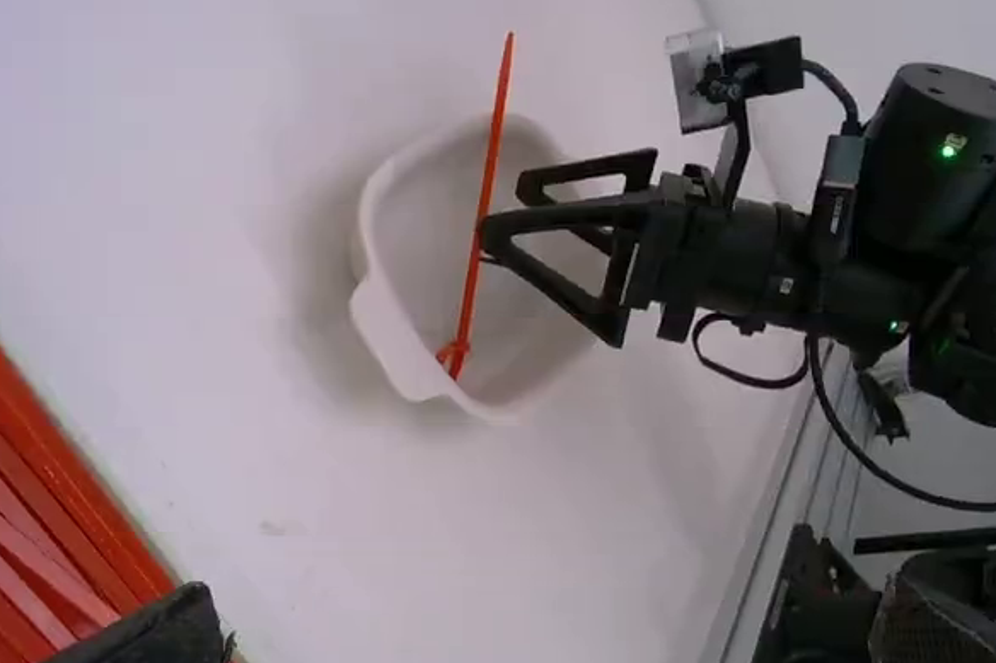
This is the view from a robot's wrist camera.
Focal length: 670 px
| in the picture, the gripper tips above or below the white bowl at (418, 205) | below |
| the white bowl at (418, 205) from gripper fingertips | 31.6 centimetres |
